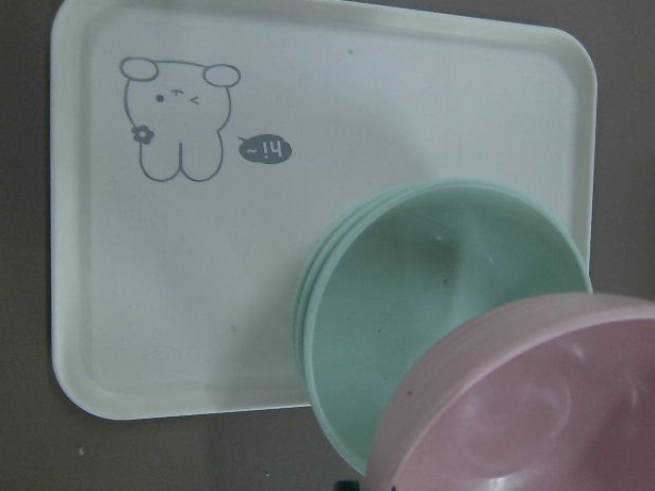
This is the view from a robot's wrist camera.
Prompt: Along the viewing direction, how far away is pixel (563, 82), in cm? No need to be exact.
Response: 31

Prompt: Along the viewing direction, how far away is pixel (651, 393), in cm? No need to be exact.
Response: 18

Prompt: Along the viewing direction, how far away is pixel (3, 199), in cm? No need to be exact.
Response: 24

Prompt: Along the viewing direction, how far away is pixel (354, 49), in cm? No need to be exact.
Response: 28

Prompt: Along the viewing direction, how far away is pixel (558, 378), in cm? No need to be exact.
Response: 19

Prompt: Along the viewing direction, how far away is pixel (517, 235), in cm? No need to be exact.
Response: 23

